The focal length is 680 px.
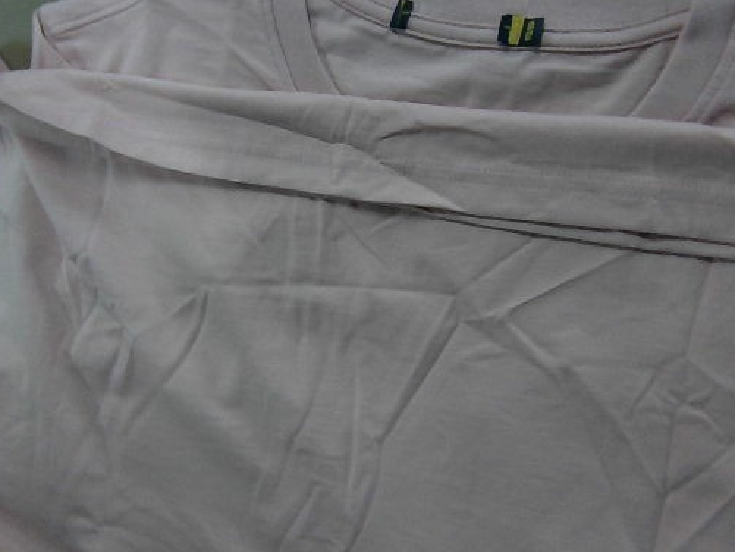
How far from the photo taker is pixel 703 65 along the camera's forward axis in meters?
0.255

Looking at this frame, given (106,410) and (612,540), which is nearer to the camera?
(612,540)

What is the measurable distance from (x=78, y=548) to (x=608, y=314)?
289 millimetres

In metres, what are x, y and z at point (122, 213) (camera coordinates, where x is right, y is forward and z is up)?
(-0.124, 0.337, 0.031)

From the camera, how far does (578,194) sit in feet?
0.886

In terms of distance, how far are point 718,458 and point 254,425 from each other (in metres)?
0.193

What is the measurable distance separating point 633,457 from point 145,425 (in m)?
0.226

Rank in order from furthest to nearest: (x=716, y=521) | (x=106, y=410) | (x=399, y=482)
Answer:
(x=106, y=410) > (x=399, y=482) > (x=716, y=521)

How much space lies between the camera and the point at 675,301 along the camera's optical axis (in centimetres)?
26.5

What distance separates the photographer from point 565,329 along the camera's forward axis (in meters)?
0.277

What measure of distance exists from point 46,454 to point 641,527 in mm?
294

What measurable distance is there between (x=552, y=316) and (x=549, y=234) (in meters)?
0.033

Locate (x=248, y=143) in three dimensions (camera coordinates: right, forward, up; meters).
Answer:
(-0.055, 0.311, 0.062)

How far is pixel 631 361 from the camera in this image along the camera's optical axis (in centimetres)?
27.0

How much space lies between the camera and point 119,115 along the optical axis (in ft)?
1.089

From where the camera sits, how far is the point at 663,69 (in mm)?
260

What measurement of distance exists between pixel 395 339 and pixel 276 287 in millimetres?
60

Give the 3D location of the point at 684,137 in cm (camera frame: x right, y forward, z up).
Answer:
(11.8, 25.7, 5.2)

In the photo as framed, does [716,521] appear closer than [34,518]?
Yes

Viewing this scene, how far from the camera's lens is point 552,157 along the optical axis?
0.272 meters

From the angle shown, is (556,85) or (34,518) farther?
(34,518)

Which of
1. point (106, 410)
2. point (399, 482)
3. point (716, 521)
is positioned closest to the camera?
point (716, 521)

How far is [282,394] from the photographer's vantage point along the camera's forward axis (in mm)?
309
